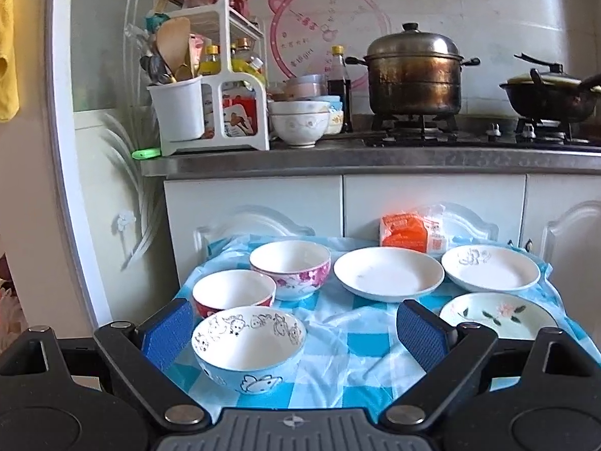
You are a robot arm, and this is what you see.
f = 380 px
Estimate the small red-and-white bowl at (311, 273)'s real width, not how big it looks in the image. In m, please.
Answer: 0.112 metres or so.
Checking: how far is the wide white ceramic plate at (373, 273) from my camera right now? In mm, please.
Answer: I'd estimate 652 millimetres.
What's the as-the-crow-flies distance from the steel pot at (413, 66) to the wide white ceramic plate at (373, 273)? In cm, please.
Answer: I get 52.9 centimetres.
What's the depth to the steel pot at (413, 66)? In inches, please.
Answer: Looks like 33.6 inches.
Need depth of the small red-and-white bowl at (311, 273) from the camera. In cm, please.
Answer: Roughly 55.8 centimetres.
